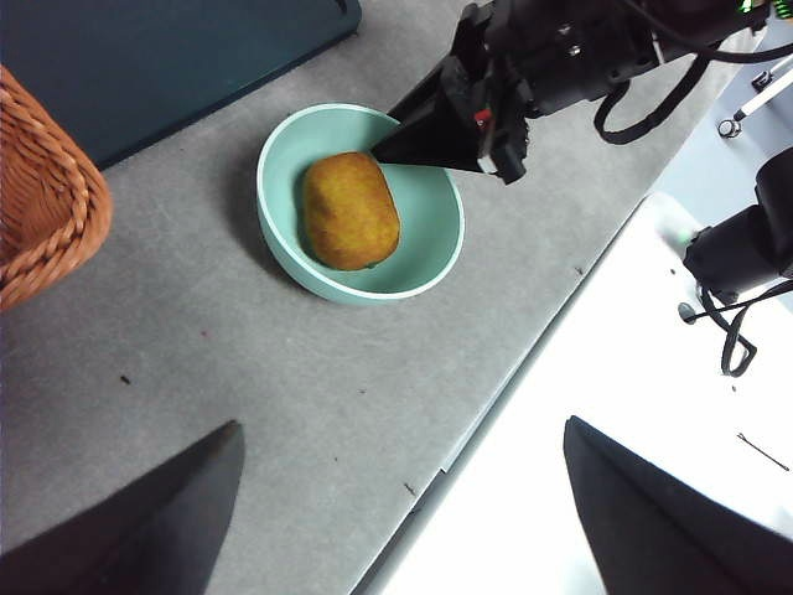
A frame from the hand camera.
What's the left-right, up-down, front-back correction to get the jaws on the bowl at column 324, row 130? Answer in a sentence.
In the tool frame, the bowl at column 324, row 130 is offset from the fingertips by 49mm left, 47mm up and 241mm forward.
